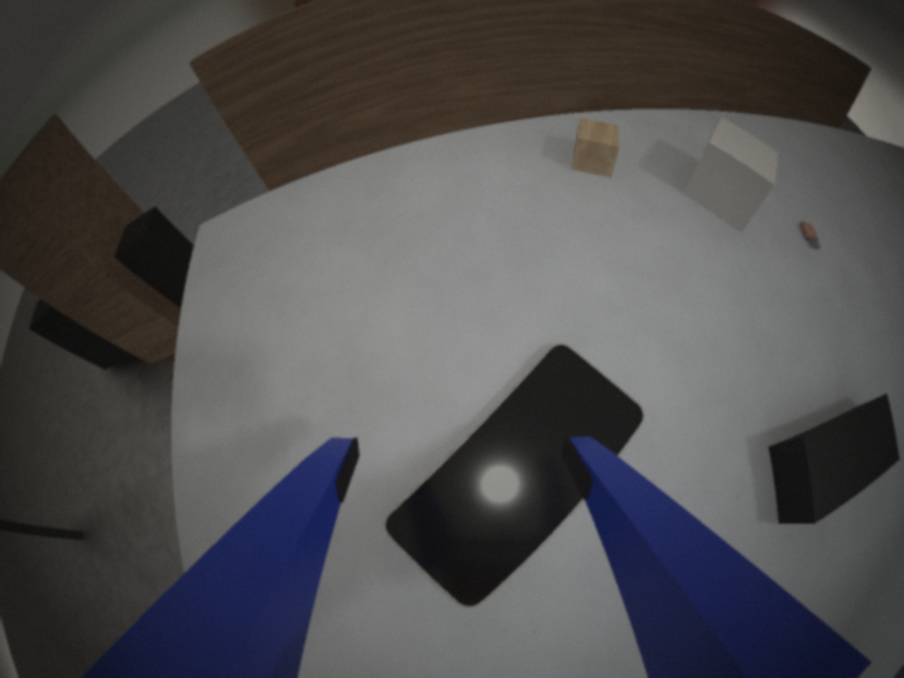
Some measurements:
(1) Measure the gap from the fingertips to the plug at column 810, row 235. (Unit: centimeters)
Solution: 36.2
(2) In a straight line, how far is the block at column 821, row 459 from the fingertips? (Unit: centimeters)
Solution: 20.8
(3) What would it take, sideways and vertically, for the arm to point at the cube at column 733, row 174? (Unit: centimeters) Positive means right and up.
Solution: +20.8, +14.1
(4) Should the TCP slide left or right to align with the block at column 596, row 147?
Solution: right
(5) Operator question: is the phone at column 510, row 478 on the right of the gripper?
Solution: Yes
(6) Determine whether the gripper is lined up with pixel column 495, row 555 to a tolerance of 4 centimeters.
Solution: No
(7) Report the block at column 596, row 147's offset above or below the gripper's aim line in the tool frame. (Unit: centimeters) Count up as positive.
Solution: +15.1
